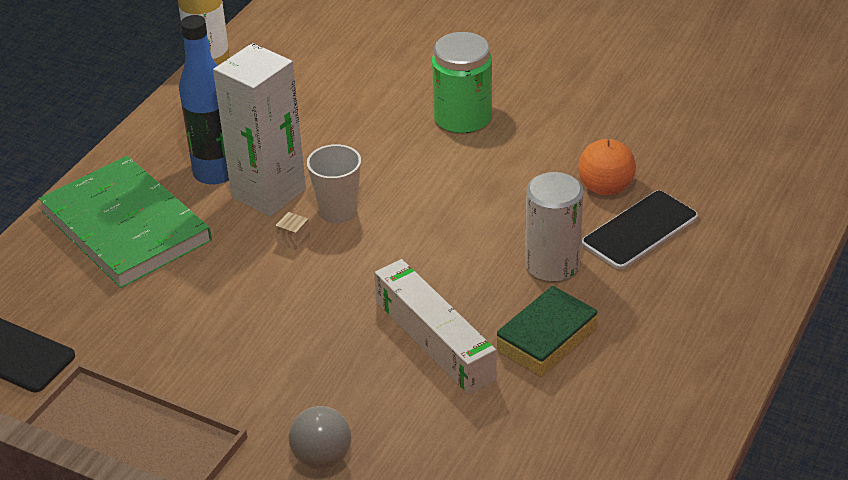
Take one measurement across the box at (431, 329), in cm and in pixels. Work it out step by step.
Actual span ~ 5.8 cm
Edges: (418, 343), (453, 308)
Apparent span = sqrt((453 - 418)**2 + (343 - 308)**2) = 49 px
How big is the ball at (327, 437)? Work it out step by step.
Actual span ~ 6.6 cm
Edges: (288, 437), (351, 437)
Apparent span = 351 - 288 = 63 px
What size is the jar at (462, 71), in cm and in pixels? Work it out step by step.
Actual span ~ 13.2 cm
Edges: (462, 32), (462, 132)
Apparent span = 132 - 32 = 100 px
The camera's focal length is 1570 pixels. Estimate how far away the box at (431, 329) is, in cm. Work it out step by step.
Depth = focal length * actual span / apparent span = 1570 * 5.8 / 49 = 185.8 cm
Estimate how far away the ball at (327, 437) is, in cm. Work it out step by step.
Depth = focal length * actual span / apparent span = 1570 * 6.6 / 63 = 164.5 cm
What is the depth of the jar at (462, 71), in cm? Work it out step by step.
Depth = focal length * actual span / apparent span = 1570 * 13.2 / 100 = 207.2 cm
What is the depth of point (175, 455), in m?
1.685
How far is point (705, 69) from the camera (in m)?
2.200
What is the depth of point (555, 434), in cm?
169.5
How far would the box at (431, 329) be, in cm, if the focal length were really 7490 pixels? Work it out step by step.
Depth = focal length * actual span / apparent span = 7490 * 5.8 / 49 = 886.6 cm
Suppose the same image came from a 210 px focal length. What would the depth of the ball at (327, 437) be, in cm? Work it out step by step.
Depth = focal length * actual span / apparent span = 210 * 6.6 / 63 = 22.0 cm
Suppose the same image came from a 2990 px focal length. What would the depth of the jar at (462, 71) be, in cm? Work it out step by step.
Depth = focal length * actual span / apparent span = 2990 * 13.2 / 100 = 394.7 cm
